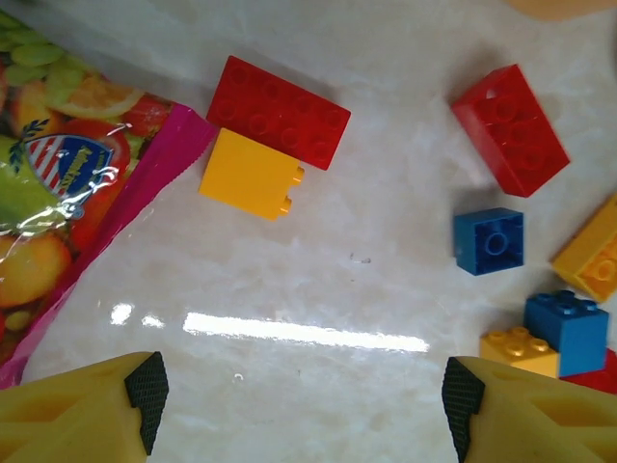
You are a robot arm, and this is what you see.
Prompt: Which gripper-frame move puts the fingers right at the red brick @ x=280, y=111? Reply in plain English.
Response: 1.2 centimetres to the left, 4.6 centimetres up and 11.8 centimetres forward, gripper frame.

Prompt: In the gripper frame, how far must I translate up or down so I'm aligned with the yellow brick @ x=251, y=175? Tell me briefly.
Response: It's 2.0 centimetres up in the gripper's frame.

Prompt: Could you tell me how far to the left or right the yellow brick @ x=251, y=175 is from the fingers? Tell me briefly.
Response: 2.5 centimetres to the left.

